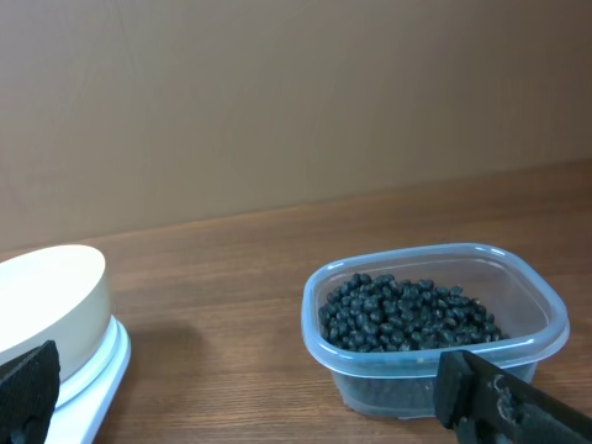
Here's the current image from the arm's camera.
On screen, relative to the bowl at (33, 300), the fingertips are lower.
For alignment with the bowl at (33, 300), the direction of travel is left.
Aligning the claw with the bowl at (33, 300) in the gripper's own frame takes 226 mm to the left and 170 mm down.
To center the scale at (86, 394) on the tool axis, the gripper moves 136 mm to the left and 190 mm down.
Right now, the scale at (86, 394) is 284 mm from the gripper tips.
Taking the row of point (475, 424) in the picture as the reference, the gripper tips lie above it.
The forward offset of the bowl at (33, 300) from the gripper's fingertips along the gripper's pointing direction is 261 mm.
